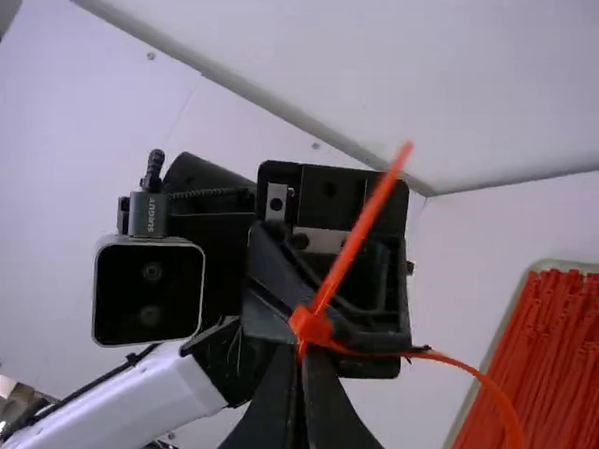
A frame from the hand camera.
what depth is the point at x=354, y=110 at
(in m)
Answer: Roughly 0.719 metres.
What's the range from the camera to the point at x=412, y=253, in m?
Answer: Estimated at 0.841 metres.
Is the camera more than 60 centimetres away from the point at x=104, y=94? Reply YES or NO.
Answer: YES
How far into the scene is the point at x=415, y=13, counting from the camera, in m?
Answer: It's 0.418 metres away.
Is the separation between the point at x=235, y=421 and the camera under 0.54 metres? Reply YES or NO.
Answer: NO
